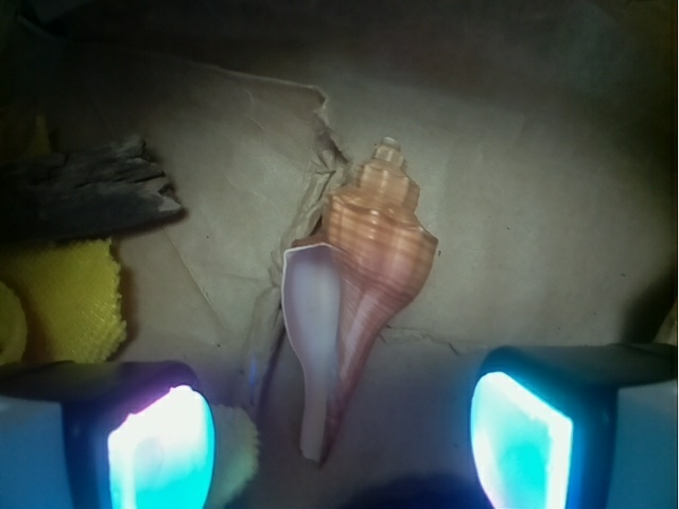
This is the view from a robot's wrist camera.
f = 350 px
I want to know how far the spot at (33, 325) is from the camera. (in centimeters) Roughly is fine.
about 9 centimeters
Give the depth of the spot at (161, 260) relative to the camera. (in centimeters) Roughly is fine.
about 10 centimeters
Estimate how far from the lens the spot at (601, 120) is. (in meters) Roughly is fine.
about 0.10 meters
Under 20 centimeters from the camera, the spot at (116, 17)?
yep
